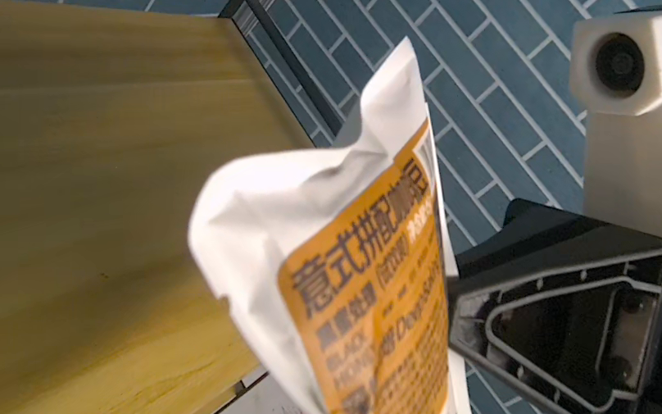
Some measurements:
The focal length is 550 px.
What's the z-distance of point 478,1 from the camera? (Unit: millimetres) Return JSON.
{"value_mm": 648}
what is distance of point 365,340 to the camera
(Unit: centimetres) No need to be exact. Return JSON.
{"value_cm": 9}
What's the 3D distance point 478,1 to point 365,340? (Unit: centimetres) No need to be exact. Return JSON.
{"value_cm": 64}
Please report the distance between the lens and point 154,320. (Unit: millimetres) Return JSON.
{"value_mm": 224}
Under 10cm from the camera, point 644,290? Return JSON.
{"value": false}
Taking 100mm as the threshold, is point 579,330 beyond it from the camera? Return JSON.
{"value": true}
